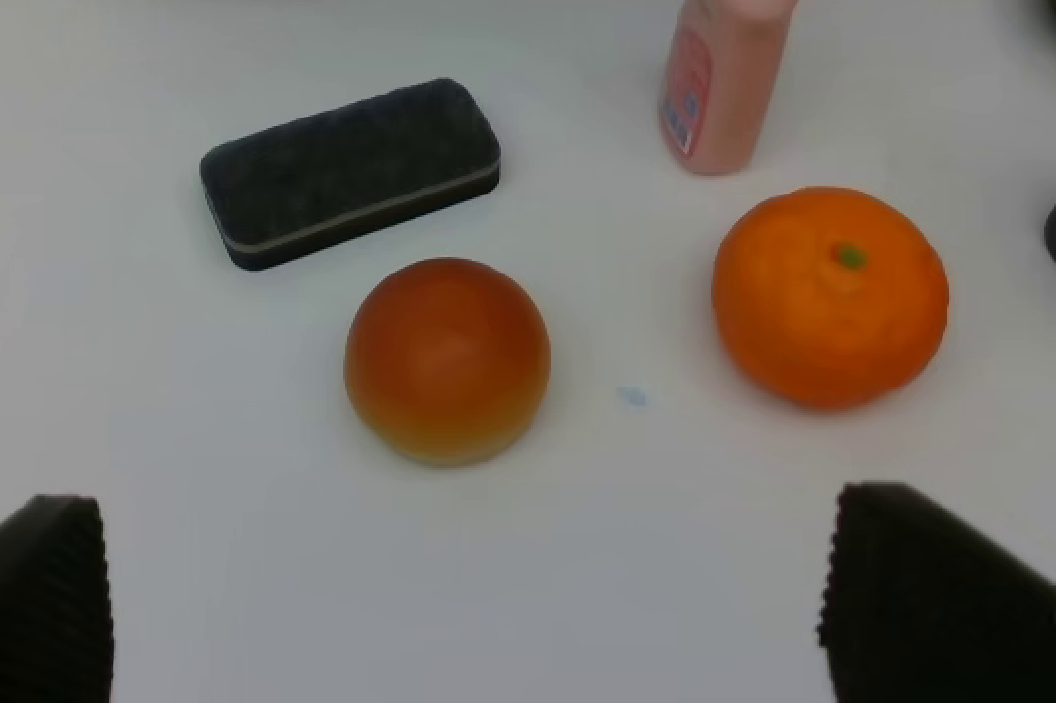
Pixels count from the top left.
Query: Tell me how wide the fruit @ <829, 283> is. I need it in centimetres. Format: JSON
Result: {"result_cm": 6.7}
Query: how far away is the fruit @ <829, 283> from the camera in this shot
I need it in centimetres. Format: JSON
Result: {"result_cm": 35.2}
